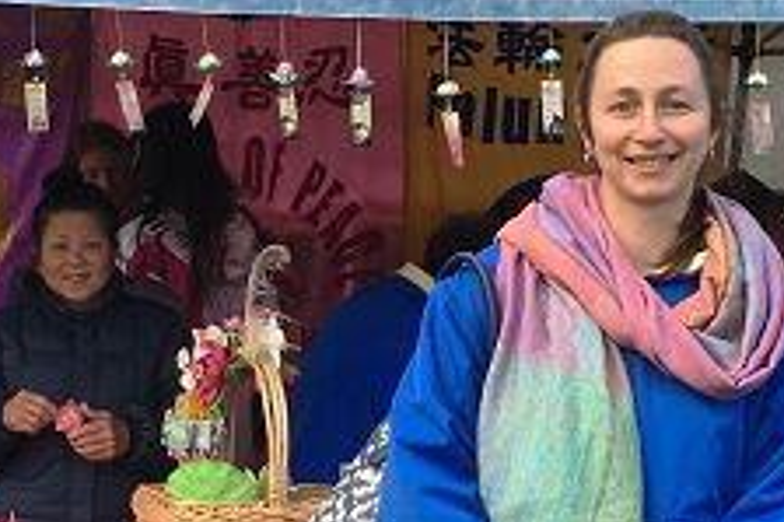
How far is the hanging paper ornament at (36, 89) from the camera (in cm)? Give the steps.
Endpoints: (32, 43), (38, 135)
Real size ≈ 17.3 cm
Size in pixels = sqrt((38 - 32)^2 + (135 - 43)^2) = 92 px
Focal length ≈ 1800 px
Depth = focal length * real size / size in pixels = 1800 * 17.3 / 92 = 338.5 cm
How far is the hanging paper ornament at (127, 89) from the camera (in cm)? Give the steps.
Endpoints: (116, 48), (138, 133)
Real size ≈ 15.8 cm
Size in pixels = sqrt((138 - 116)^2 + (133 - 48)^2) = 88 px
Depth = focal length * real size / size in pixels = 1800 * 15.8 / 88 = 323.2 cm
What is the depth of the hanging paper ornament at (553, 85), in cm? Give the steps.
Endpoints: (549, 44), (553, 140)
Real size ≈ 16.7 cm
Size in pixels = sqrt((553 - 549)^2 + (140 - 44)^2) = 96 px
Depth = focal length * real size / size in pixels = 1800 * 16.7 / 96 = 313.1 cm
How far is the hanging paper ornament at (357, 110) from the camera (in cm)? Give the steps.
Endpoints: (359, 64), (359, 146)
Real size ≈ 14.7 cm
Size in pixels = 146 - 64 = 82 px
Depth = focal length * real size / size in pixels = 1800 * 14.7 / 82 = 322.7 cm
